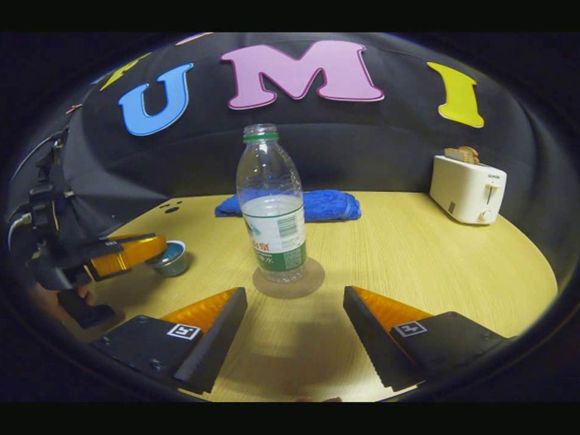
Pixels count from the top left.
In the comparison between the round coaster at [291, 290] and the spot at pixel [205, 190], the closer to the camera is the round coaster at [291, 290].
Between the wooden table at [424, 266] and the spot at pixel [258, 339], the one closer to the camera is the spot at pixel [258, 339].
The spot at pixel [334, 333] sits 14.5 cm from the camera.
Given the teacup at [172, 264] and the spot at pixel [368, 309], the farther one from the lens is the teacup at [172, 264].
